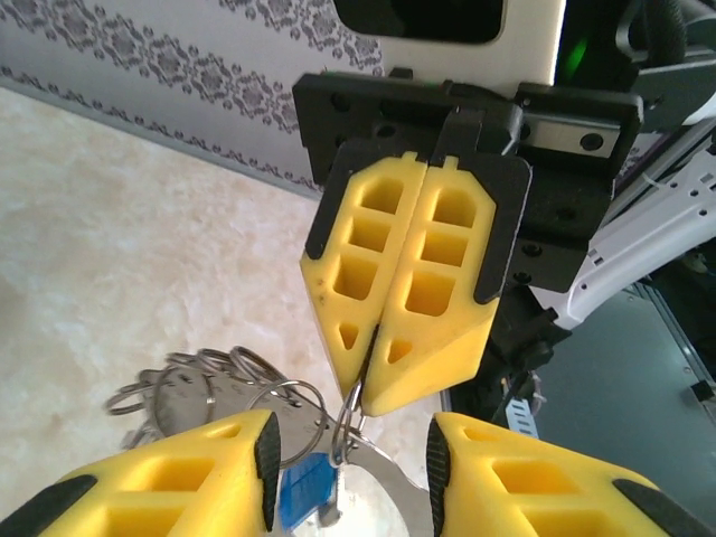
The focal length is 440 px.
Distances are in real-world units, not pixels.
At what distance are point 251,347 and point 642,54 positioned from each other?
387 millimetres

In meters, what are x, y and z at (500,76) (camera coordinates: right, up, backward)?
(0.044, 0.057, -0.127)

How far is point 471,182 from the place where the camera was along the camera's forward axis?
0.370 ft

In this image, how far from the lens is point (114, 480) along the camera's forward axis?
6.3cm

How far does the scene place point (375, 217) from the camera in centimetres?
11.5

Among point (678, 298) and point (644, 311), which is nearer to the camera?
point (644, 311)

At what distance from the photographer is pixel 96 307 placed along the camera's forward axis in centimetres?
41.0

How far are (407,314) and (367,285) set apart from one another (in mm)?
16

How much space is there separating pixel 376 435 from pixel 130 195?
0.389m

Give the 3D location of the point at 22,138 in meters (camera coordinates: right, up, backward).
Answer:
(-0.379, 0.155, -0.503)

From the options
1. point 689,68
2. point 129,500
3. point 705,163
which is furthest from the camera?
point 705,163

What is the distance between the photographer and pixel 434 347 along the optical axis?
0.333 ft

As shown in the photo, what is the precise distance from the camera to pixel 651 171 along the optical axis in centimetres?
66.2

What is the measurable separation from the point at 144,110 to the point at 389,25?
0.651m

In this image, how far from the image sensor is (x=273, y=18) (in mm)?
557

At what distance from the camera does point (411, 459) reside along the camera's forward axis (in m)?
0.440

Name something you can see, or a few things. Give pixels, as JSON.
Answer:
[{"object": "key", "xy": [305, 491]}]

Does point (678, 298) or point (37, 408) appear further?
point (678, 298)
